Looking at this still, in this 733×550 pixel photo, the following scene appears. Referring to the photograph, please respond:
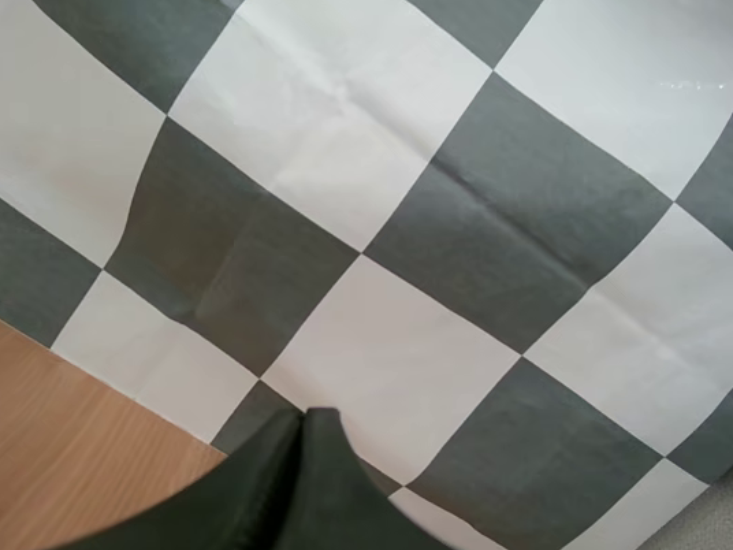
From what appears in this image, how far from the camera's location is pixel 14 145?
39.2cm

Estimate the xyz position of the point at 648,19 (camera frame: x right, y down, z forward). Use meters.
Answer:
(0.197, -0.178, 0.368)

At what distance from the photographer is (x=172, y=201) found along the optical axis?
0.379m

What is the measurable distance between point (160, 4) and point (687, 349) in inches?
17.89

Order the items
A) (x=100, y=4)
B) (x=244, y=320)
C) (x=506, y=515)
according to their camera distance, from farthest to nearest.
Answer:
1. (x=506, y=515)
2. (x=244, y=320)
3. (x=100, y=4)

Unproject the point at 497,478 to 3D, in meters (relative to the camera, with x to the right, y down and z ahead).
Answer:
(0.113, 0.176, 0.453)

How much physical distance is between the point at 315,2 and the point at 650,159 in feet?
0.829

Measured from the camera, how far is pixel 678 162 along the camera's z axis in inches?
14.70

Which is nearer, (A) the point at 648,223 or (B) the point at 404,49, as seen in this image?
(B) the point at 404,49

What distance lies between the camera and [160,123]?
1.159 feet

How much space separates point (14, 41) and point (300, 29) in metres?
0.198

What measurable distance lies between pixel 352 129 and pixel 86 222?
0.727 ft

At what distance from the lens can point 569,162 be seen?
0.367 meters

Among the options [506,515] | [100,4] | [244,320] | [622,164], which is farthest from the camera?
[506,515]

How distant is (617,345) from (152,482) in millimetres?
375

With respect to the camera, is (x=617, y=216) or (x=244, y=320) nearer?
(x=617, y=216)

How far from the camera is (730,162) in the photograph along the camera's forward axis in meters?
0.377

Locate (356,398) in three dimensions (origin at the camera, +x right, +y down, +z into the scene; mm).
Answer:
(-8, 101, 432)

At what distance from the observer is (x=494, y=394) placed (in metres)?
0.429

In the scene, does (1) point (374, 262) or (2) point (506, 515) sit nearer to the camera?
(1) point (374, 262)

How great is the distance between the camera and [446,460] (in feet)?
1.470

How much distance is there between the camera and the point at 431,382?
0.424m

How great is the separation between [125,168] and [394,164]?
191mm
